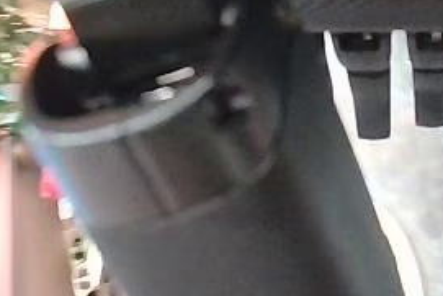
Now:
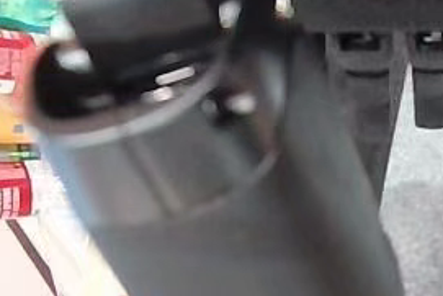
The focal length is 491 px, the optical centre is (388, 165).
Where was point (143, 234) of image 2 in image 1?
on the gripper
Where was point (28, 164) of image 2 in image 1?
hidden
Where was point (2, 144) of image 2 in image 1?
hidden
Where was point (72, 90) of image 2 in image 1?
on the gripper
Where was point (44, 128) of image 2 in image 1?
on the gripper
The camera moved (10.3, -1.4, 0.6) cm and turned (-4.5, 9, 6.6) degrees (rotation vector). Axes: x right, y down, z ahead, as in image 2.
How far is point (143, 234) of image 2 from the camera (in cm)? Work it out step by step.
Same point in image 1: it moves with the camera, so can't triangulate
Depth by eye ≈ 4.8 cm
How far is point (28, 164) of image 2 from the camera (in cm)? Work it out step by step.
Same point in image 1: hidden, so can't triangulate
Depth by eye ≈ 46.6 cm
